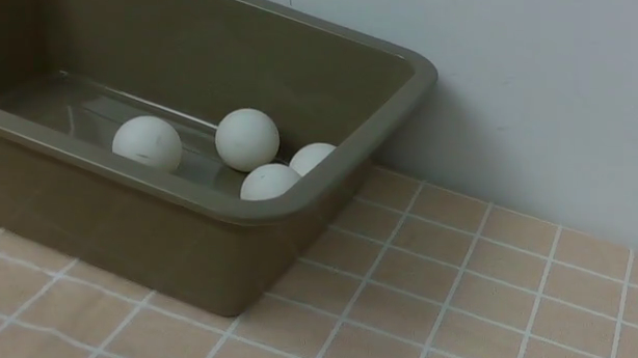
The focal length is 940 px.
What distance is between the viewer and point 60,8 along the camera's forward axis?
67.0cm

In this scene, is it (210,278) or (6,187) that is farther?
(6,187)

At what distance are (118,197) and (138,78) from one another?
0.225m

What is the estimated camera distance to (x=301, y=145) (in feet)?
2.060

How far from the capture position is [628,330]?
0.521 m

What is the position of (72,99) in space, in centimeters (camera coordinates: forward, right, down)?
(65.8, -16.6, -5.4)

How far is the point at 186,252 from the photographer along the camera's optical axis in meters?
0.462

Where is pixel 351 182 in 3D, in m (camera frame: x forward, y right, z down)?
(0.567, 0.020, 0.002)

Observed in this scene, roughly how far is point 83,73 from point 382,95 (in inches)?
8.81

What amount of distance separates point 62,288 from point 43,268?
0.021m

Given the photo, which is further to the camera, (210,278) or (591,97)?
(591,97)

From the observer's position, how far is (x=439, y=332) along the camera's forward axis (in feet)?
1.640

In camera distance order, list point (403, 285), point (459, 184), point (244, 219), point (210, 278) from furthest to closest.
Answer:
point (459, 184) → point (403, 285) → point (210, 278) → point (244, 219)

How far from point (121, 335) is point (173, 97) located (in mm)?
230

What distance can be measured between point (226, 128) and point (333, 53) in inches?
3.23

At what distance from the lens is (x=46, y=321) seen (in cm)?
47.2

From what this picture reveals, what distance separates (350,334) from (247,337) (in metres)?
0.054

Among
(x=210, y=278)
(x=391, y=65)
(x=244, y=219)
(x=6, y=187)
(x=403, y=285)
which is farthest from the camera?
(x=391, y=65)

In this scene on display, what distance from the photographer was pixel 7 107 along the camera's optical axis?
2.098 ft

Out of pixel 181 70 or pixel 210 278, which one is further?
pixel 181 70

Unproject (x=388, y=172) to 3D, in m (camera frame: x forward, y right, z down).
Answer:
(0.636, 0.047, -0.004)

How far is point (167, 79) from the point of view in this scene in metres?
0.655

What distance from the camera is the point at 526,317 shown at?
1.711ft
